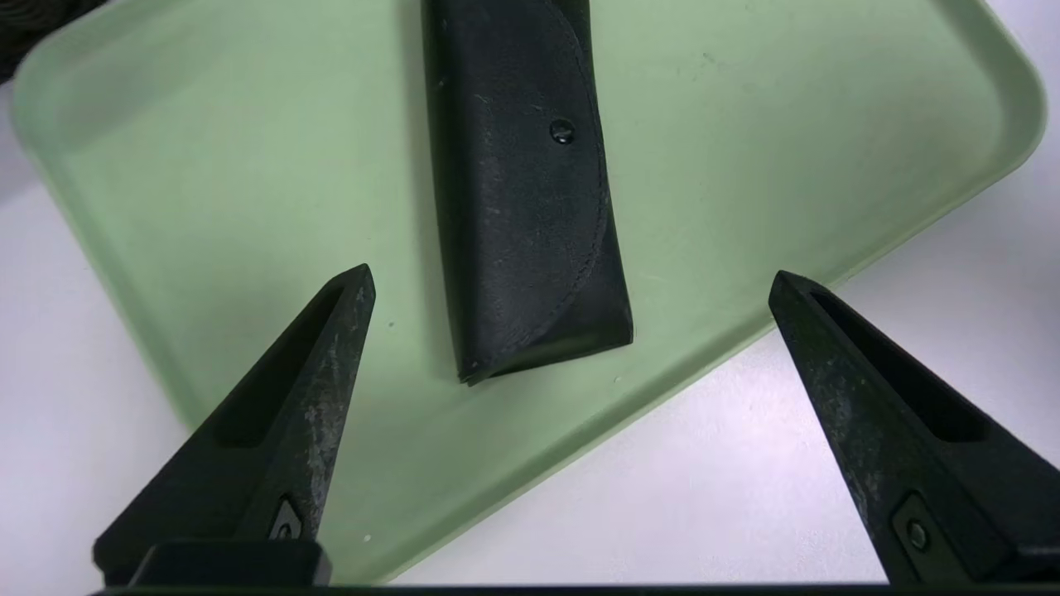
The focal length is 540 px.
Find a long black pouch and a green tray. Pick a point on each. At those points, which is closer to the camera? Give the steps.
Long black pouch: at (521, 183), depth ≈ 19.2 cm
Green tray: at (207, 207), depth ≈ 22.9 cm
Depths: 19.2 < 22.9
Answer: long black pouch
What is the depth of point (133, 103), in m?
0.233
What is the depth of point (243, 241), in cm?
22.8
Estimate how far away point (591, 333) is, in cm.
20.7
